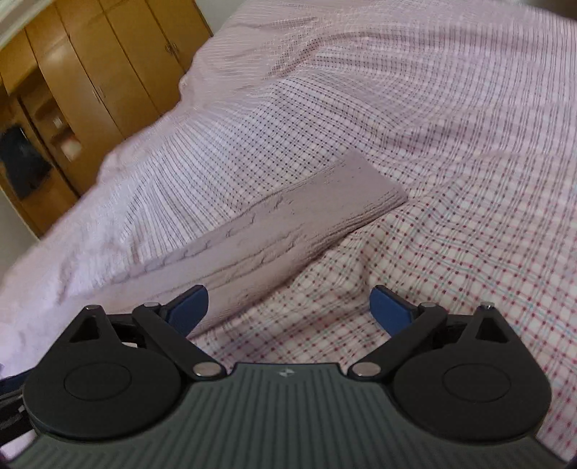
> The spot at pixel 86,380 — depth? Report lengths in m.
That's 0.043m.
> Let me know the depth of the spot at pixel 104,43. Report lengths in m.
That's 1.857m.
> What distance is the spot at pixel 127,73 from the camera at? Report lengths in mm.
I'd estimate 2171mm.
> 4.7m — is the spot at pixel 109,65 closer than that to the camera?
Yes.
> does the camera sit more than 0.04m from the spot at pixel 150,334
Yes.
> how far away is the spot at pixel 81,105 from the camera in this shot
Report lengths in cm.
203.9cm from the camera.
